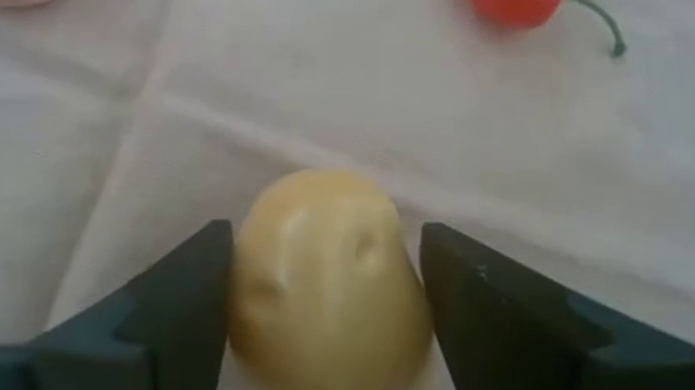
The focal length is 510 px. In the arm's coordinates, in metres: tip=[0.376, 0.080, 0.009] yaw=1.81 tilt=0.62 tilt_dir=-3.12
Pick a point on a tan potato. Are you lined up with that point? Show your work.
Tan potato: at (328, 304)
Going straight down, the gripper lands at: (325, 258)
Offset right in the picture ≈ -0.005 m
Offset up in the picture ≈ -0.010 m
Picture right, in the arm's axes = (cos(yaw), sin(yaw)) = (cos(1.81), sin(1.81)) = (-0.237, 0.972)
Picture up, in the arm's axes = (-sin(yaw), cos(yaw)) = (-0.972, -0.237)
Move = offset right × picture right + offset up × picture up = -0.005 × (-0.237, 0.972) + (-0.010) × (-0.972, -0.237) = (0.011, -0.002) m
Goal = tip + move = (0.376, 0.080) + (0.011, -0.002) = (0.387, 0.078) m
Distance to move = √(0.011² + (-0.002)²) = 0.011 m
Lined up (within 0.02 m)? 0.011 < 0.02, so yes
